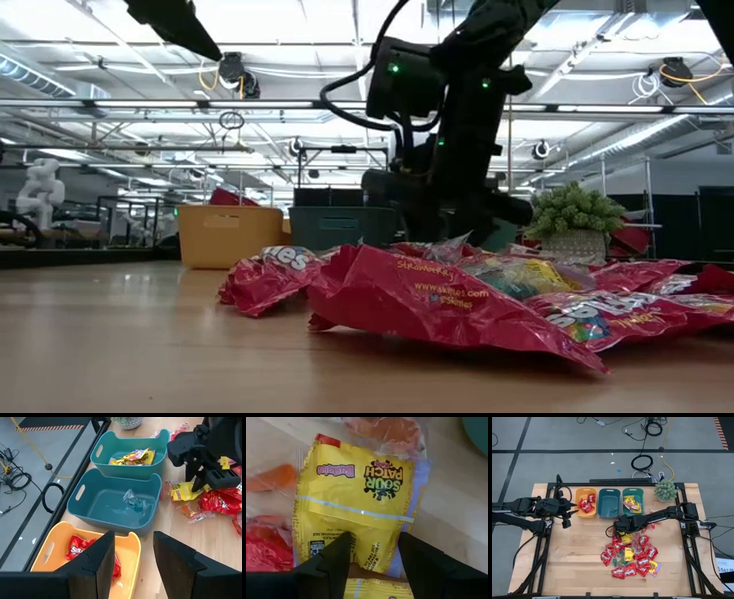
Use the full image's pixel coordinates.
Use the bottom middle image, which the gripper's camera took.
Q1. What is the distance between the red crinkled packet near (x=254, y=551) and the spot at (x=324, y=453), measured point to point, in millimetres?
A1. Somewhere around 70 millimetres.

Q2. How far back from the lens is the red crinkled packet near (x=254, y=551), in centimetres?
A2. It's roughly 9.2 centimetres from the lens.

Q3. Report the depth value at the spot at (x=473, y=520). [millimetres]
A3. 85 millimetres.

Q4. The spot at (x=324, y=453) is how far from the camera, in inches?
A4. Maybe 3.3 inches.

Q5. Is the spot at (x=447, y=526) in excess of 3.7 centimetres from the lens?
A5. yes

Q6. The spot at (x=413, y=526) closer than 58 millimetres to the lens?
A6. no

